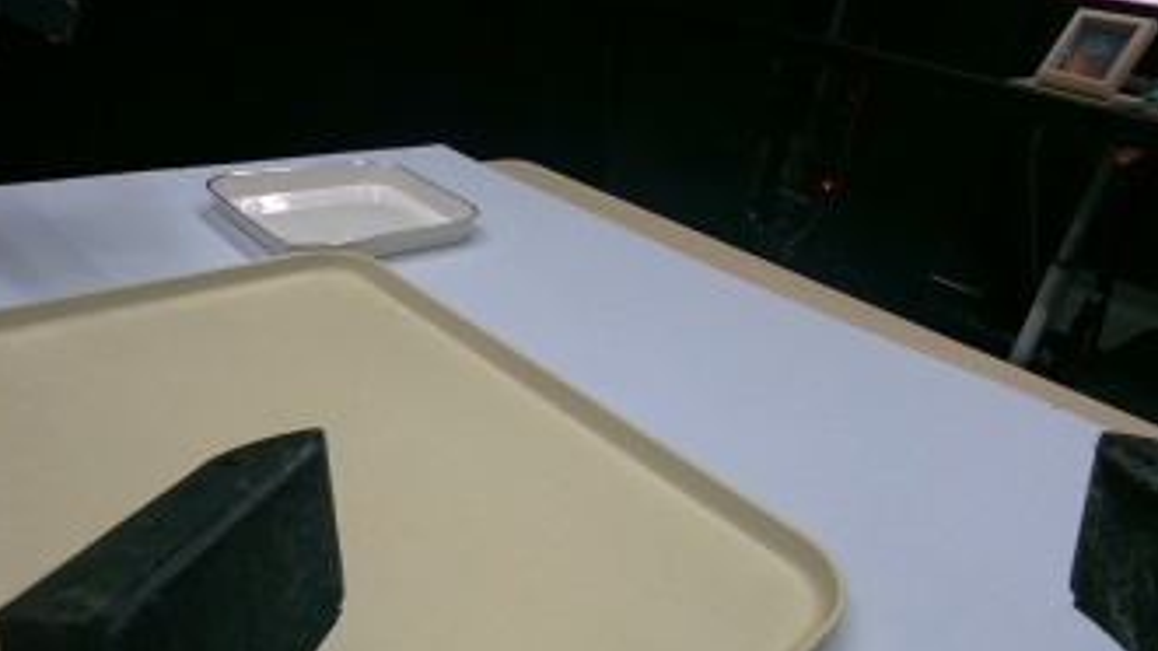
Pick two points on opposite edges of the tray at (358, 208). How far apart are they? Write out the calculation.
Actual size ~ 16.9 cm
Opposite edges: (222, 208), (474, 208)
Size in pixels = 474 - 222 = 252 px
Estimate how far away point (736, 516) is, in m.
0.32
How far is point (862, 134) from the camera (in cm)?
192.7
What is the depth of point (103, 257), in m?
0.45
